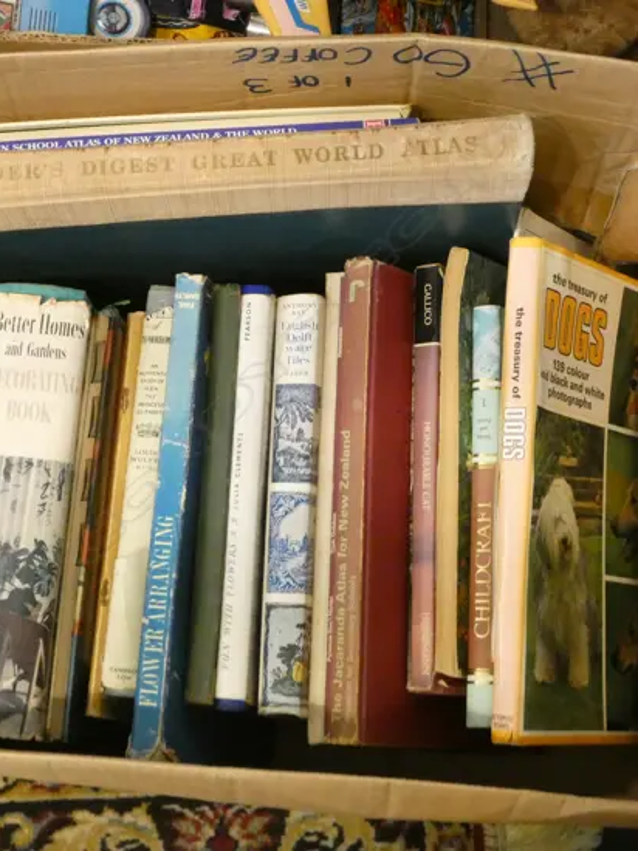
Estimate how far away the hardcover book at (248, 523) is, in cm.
118.5
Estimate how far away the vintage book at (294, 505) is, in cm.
118.5
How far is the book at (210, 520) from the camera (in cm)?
118.4
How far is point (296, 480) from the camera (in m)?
1.171
